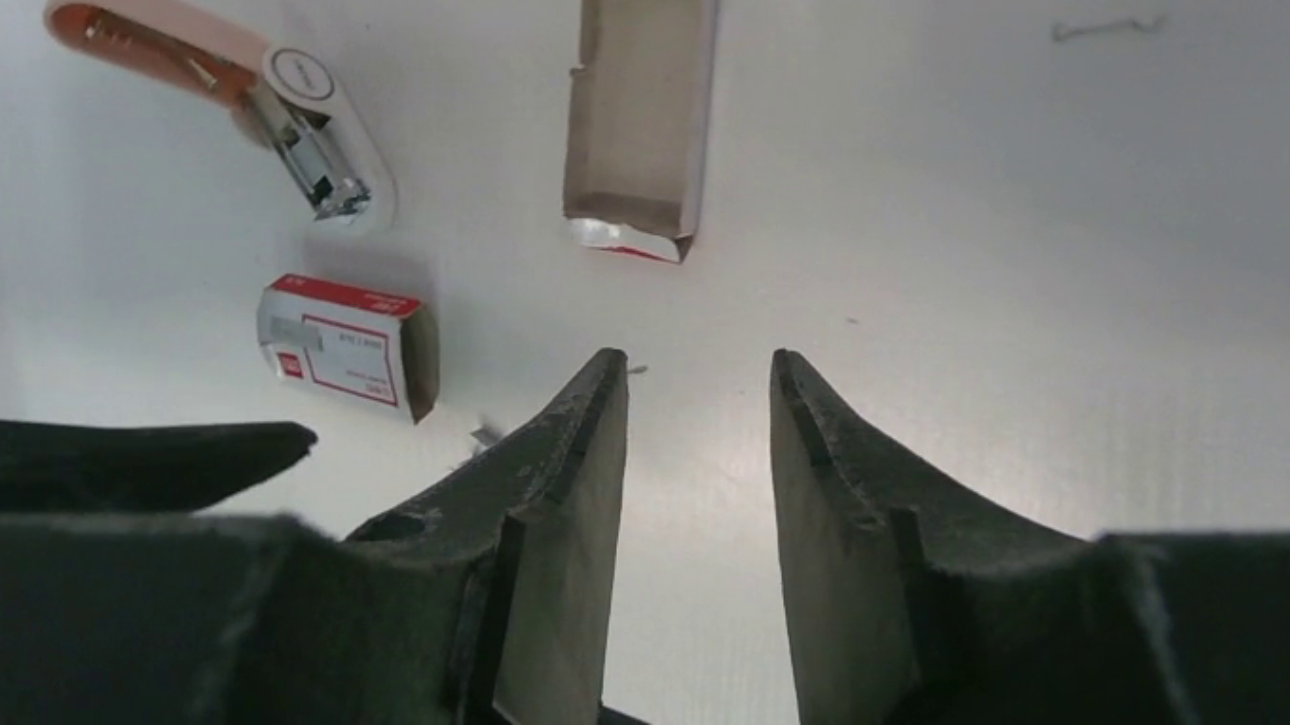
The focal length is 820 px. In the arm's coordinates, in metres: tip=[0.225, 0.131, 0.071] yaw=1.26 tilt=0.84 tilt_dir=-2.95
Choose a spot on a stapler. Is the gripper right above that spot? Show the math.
Stapler: at (116, 21)
Spot straight below the gripper: (823, 294)
Error right in the image ≈ -0.194 m
Error up in the image ≈ 0.072 m
Image right, in the arm's axes = (cos(yaw), sin(yaw)) = (cos(1.26), sin(1.26)) = (0.306, 0.952)
Image up, in the arm's axes = (-sin(yaw), cos(yaw)) = (-0.952, 0.306)
Move = error right × image right + error up × image up = -0.194 × (0.306, 0.952) + 0.072 × (-0.952, 0.306) = (-0.128, -0.163) m
Target = tip + move = (0.225, 0.131) + (-0.128, -0.163) = (0.097, -0.032) m
Distance to move = √((-0.128)² + (-0.163)²) = 0.207 m
Lined up (within 0.02 m)? 0.207 ≥ 0.02, so no
